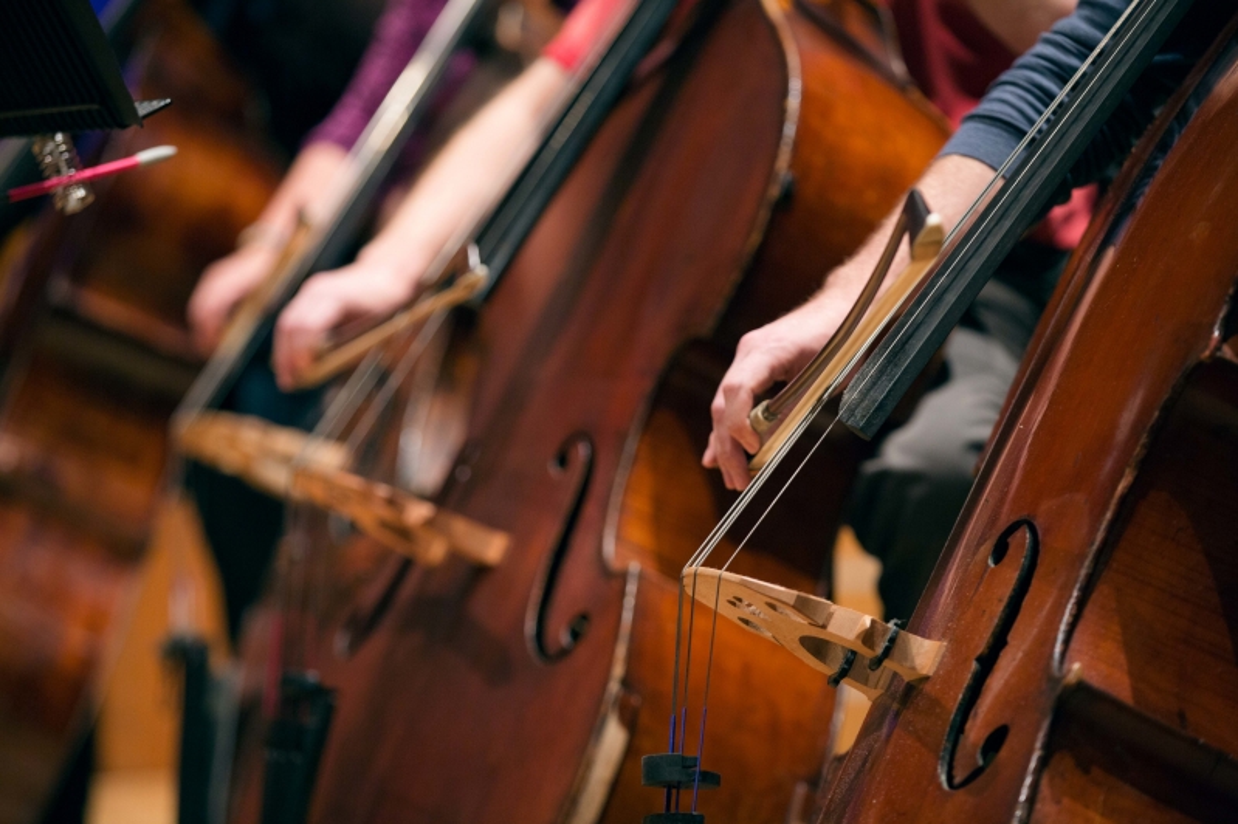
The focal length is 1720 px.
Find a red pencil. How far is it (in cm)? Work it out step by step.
Position in the image: (93, 172)
Edge pixels: (10, 197), (175, 149)
Apparent size = √((175 - 10)² + (197 - 149)²) = 172 px
Actual size ≈ 15.0 cm
Depth = focal length · actual size / apparent size = 1720 · 15.0 / 172 = 150.0 cm
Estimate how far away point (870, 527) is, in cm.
182.2
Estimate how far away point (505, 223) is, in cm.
215.6
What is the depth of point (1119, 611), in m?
1.152
